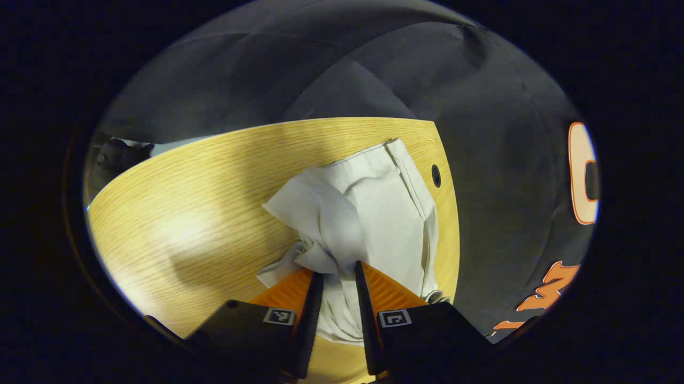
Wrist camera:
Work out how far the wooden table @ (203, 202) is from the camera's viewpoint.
~85 mm.
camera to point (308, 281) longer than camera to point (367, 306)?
Yes.
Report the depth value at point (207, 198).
~88 mm.
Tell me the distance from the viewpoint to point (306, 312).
~59 mm.
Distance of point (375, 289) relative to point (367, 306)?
~18 mm.
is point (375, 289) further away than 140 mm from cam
No.
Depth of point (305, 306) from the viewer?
~64 mm.
